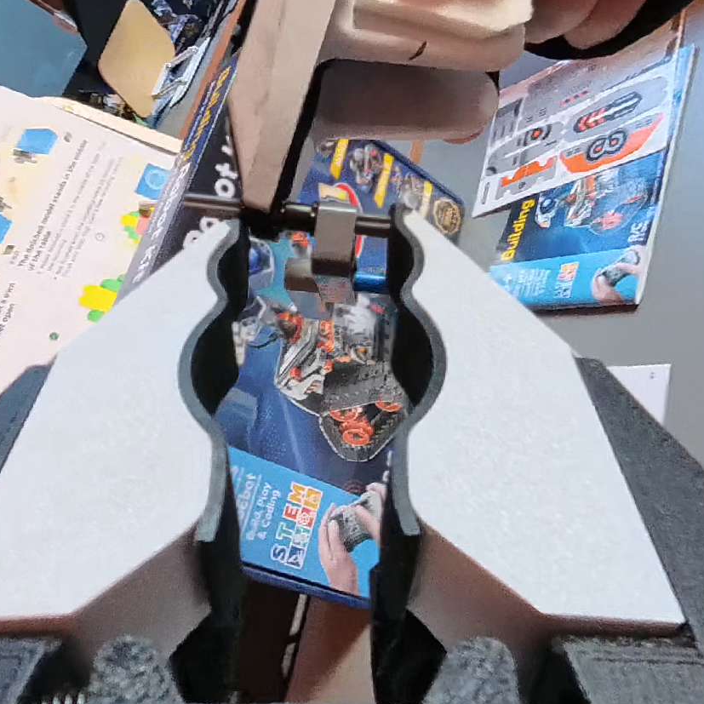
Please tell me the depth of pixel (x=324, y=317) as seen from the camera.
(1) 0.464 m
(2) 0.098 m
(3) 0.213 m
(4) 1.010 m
(1) 0.464 m
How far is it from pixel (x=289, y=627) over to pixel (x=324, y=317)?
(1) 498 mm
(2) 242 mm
(2) 242 mm
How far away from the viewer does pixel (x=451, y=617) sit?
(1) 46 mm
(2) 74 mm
(2) 74 mm
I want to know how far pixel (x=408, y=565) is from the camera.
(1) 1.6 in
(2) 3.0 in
(2) 3.0 in
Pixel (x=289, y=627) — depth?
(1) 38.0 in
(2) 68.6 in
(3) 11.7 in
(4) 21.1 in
(4) 21.1 in
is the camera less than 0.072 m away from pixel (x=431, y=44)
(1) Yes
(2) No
(2) No
